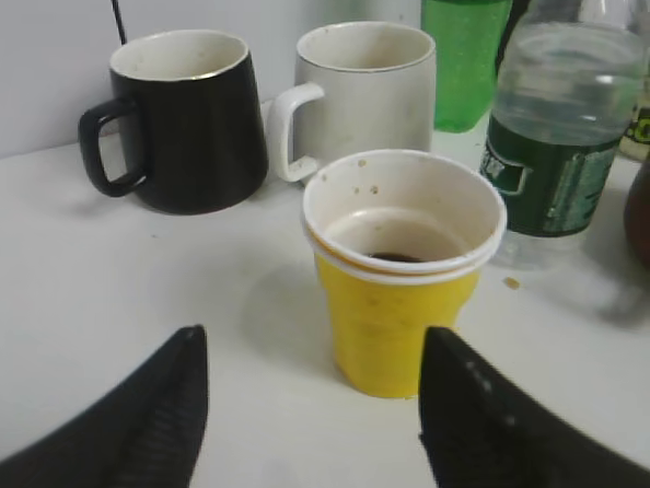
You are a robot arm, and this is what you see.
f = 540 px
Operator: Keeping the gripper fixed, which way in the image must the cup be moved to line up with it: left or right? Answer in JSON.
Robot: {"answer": "left"}
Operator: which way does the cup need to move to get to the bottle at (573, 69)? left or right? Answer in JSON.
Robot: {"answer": "right"}
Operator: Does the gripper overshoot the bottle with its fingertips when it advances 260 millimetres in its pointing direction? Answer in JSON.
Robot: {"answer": true}
